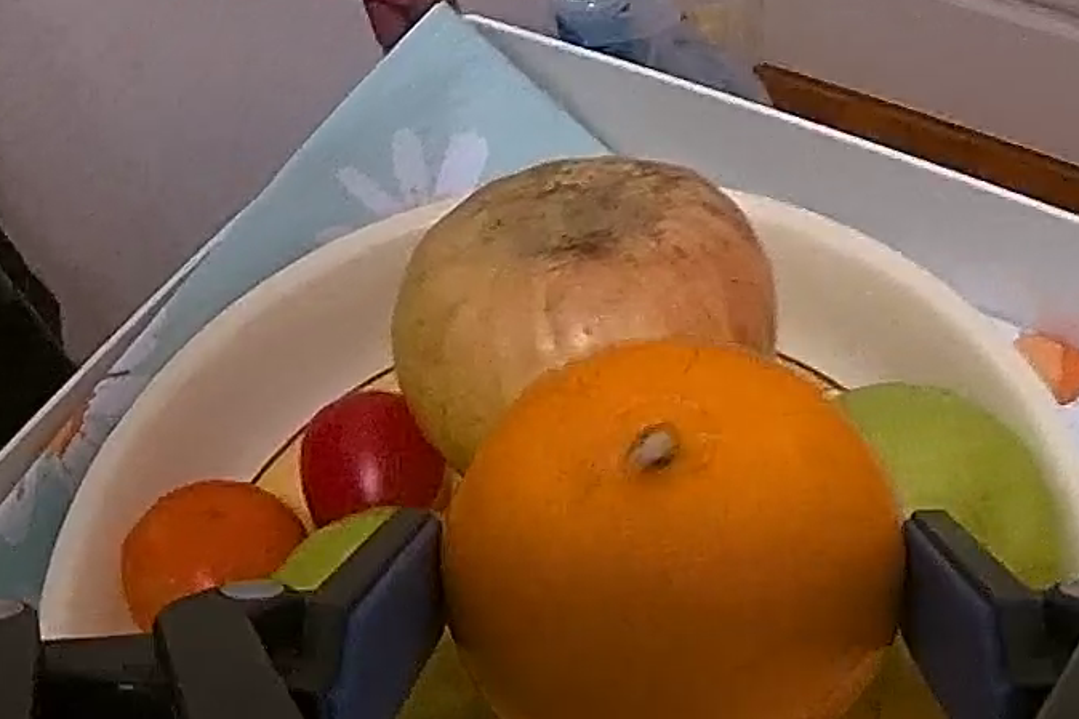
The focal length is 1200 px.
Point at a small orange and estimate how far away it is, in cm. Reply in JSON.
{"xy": [676, 540], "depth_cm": 11.7}
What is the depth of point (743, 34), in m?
1.49
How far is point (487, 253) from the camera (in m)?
0.22
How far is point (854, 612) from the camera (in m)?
0.12
